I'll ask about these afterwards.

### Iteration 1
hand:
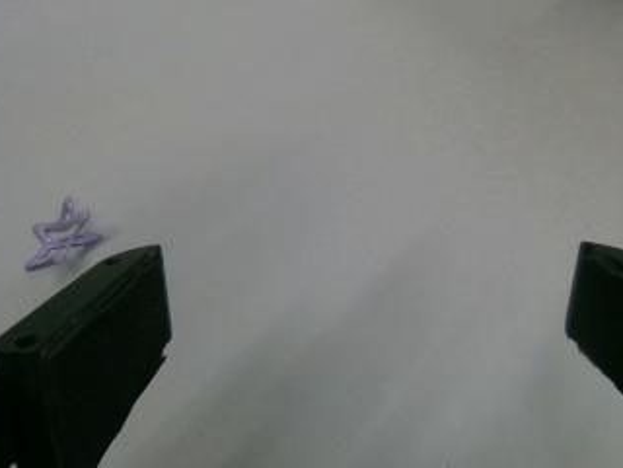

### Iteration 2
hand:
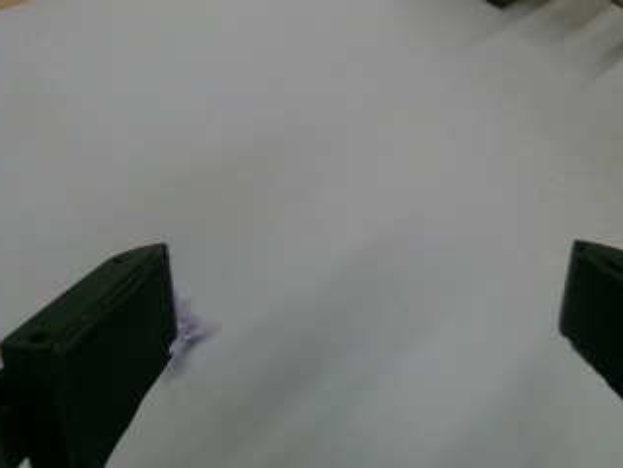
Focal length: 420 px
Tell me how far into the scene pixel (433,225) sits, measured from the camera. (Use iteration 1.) 16.8 centimeters
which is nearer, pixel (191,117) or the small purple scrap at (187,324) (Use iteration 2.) The small purple scrap at (187,324)
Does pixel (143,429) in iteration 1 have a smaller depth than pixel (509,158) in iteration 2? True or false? True
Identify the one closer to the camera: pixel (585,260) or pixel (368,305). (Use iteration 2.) Pixel (585,260)
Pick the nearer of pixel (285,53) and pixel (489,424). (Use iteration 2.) Pixel (489,424)
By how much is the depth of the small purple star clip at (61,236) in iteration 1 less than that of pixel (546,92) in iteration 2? 8.3 centimeters
